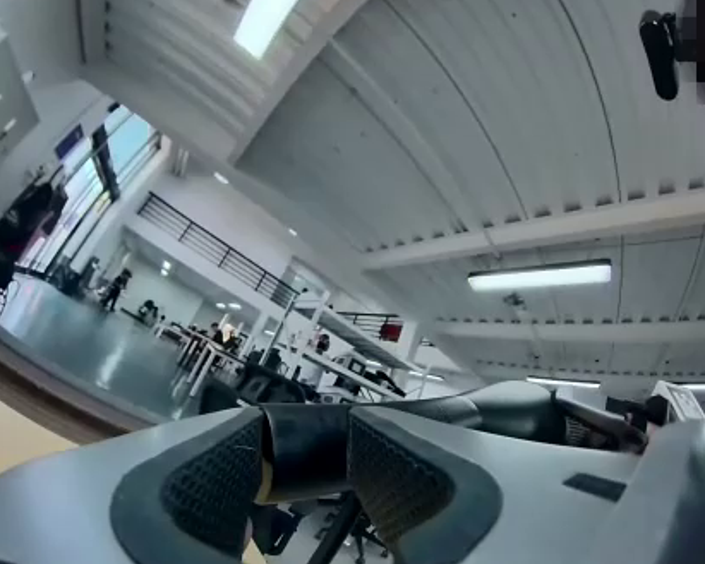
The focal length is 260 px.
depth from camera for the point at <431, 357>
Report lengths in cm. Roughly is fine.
452 cm
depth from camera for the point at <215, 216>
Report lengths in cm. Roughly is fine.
403 cm
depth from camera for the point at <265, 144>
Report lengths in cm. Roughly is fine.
201 cm
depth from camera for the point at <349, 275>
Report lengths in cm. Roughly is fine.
324 cm
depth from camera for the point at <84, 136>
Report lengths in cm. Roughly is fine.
185 cm
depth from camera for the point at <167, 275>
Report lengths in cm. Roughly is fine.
415 cm
